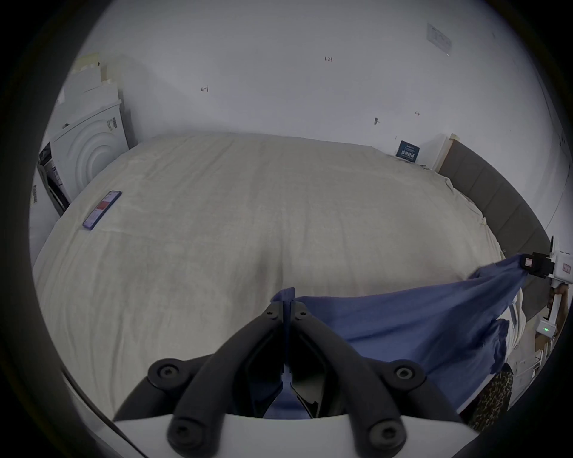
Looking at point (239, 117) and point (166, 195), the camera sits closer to point (166, 195).
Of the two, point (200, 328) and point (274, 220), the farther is point (274, 220).
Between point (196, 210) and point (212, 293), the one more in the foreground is point (212, 293).
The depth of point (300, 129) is 0.842 m.
